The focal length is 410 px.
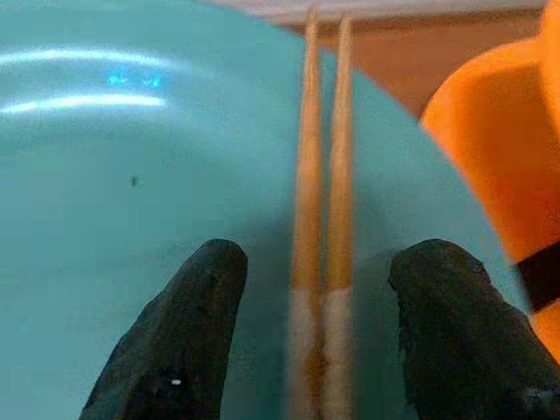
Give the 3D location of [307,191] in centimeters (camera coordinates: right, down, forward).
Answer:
(0.8, -0.5, 11.8)

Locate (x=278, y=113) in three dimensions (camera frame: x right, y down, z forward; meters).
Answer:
(0.000, -0.032, 0.134)

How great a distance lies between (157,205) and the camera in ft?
0.401

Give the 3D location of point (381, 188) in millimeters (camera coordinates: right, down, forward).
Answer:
(29, -6, 115)

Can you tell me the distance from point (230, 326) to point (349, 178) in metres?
0.056

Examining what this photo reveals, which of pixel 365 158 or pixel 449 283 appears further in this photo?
pixel 365 158

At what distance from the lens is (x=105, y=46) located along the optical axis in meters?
0.133

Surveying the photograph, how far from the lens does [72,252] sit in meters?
0.112

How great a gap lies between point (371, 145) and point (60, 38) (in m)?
0.105

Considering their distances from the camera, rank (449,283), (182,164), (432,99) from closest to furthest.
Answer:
1. (449,283)
2. (182,164)
3. (432,99)

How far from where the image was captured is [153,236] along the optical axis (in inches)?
4.60

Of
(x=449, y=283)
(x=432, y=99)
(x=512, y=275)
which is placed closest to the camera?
(x=449, y=283)

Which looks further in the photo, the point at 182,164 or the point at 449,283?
the point at 182,164

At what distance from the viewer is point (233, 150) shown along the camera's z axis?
133 millimetres

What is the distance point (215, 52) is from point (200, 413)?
0.113 metres

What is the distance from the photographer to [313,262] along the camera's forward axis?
0.350 feet

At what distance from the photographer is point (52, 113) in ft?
0.433

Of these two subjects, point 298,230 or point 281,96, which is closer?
point 298,230

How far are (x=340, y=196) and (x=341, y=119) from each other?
0.026 meters

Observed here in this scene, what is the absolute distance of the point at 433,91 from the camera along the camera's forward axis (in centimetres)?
18.9

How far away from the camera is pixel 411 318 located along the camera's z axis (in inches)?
3.22

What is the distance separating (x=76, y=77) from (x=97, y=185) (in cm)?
3.9

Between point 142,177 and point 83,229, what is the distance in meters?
0.023
